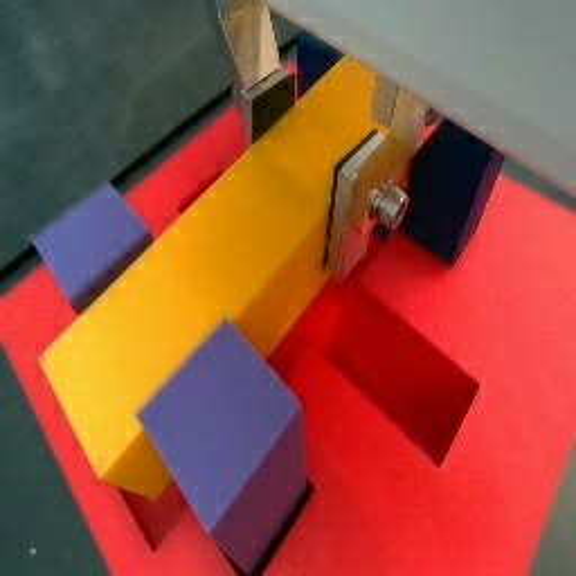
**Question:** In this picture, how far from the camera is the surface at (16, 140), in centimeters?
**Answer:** Roughly 26.3 cm.

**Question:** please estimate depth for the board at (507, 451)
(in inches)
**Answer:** The board at (507, 451) sits about 5.1 in away.

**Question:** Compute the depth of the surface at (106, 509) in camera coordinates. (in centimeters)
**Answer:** 13.1 cm or so.

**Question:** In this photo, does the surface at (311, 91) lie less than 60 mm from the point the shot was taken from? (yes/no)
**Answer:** no

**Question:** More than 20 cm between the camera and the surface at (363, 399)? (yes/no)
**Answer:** no

